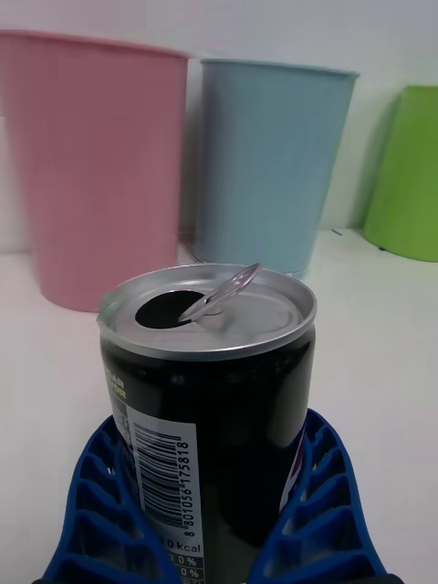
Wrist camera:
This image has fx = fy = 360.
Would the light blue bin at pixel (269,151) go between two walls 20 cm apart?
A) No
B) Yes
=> B
